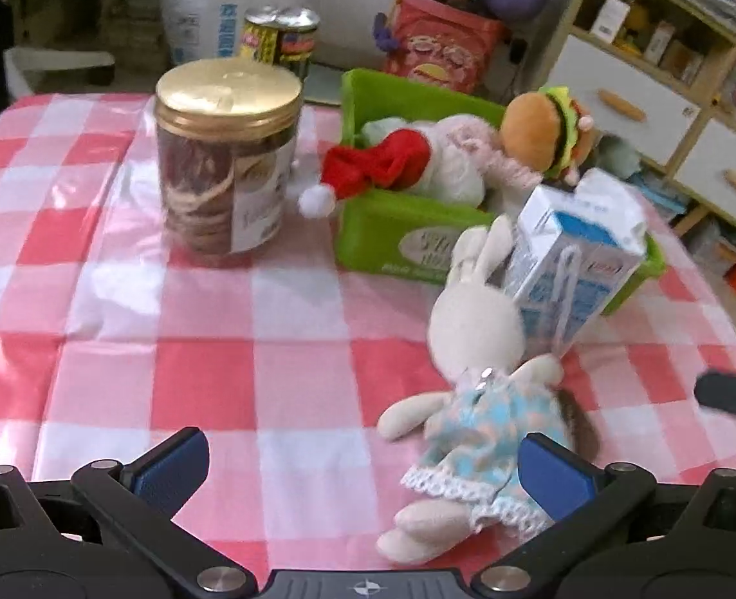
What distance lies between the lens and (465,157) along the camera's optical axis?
28.7cm

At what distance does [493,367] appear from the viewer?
0.223m

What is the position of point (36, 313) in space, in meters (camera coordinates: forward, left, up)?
(0.233, 0.193, -0.005)

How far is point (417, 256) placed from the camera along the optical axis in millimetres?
302

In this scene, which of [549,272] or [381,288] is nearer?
[549,272]

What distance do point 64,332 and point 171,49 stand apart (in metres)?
0.991

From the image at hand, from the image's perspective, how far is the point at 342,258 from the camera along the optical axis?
310 millimetres

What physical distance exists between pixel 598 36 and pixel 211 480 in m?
1.072

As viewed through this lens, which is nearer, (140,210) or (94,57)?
(140,210)

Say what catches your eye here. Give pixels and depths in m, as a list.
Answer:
- green bin (406, 233): 0.288 m
- plush rabbit (480, 388): 0.210 m
- red Santa hat (381, 165): 0.259 m
- gold-lidded cookie jar (226, 162): 0.236 m
- blue-and-white milk carton (574, 259): 0.229 m
- burger plush (545, 133): 0.335 m

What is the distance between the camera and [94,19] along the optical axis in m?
1.288

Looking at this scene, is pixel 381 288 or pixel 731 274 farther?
pixel 731 274

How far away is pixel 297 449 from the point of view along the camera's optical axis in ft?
0.732

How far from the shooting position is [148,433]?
0.208 meters

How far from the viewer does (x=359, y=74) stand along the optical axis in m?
0.391

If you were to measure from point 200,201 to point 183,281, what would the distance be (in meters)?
0.052

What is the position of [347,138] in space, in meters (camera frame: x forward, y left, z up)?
(0.301, 0.013, 0.104)

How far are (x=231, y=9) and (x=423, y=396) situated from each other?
0.983 meters
